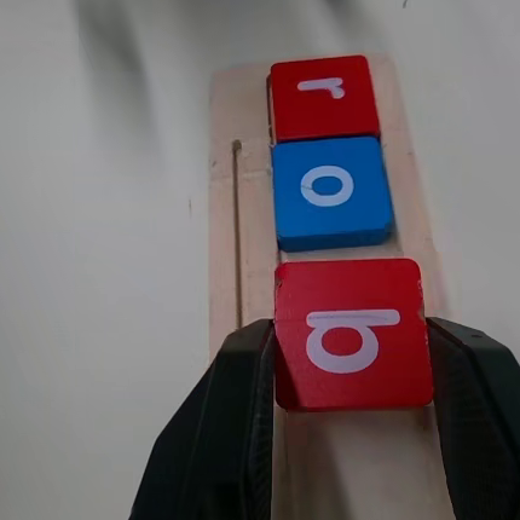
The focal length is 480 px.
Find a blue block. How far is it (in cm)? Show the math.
Location: (333, 194)
Edge pixels: (275, 198), (388, 189)
Span in pixels = √((388 - 275)² + (198 - 189)²) = 113 px
Real span ≈ 2.8 cm
Depth = focal length × real span / span in pixels = 480 × 2.8 / 113 = 11.9 cm
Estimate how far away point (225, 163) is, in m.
0.126
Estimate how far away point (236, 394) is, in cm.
7.0
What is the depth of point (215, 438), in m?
0.063
